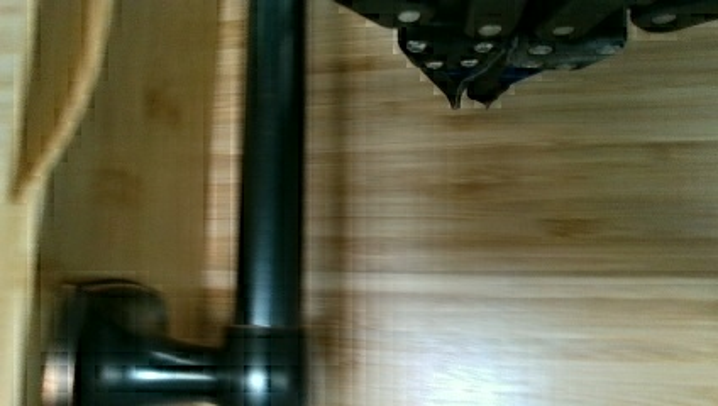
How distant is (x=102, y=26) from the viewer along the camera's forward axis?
165mm

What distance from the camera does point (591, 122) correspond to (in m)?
0.208

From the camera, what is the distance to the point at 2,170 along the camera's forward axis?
0.139 metres

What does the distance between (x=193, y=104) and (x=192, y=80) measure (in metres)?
0.010

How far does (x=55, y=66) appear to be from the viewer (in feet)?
0.496

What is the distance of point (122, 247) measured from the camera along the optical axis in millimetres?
170

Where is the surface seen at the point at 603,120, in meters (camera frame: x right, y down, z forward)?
(0.093, -0.030, 0.207)

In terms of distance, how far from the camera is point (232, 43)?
9.71 inches

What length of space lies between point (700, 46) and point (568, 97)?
0.054 meters

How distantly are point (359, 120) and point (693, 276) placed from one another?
0.462ft

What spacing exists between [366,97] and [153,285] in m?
0.114

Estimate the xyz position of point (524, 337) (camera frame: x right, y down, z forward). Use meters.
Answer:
(0.059, 0.053, 0.196)

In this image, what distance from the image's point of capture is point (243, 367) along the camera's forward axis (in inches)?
5.72

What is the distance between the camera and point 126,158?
17.5 cm

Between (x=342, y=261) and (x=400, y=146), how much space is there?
0.177 feet

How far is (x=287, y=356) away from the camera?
0.482 feet

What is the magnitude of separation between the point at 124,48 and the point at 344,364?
0.141 metres

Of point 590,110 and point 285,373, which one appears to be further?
point 590,110

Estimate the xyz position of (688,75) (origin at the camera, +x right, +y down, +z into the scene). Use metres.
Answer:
(0.125, -0.048, 0.204)

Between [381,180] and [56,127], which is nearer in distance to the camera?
[56,127]
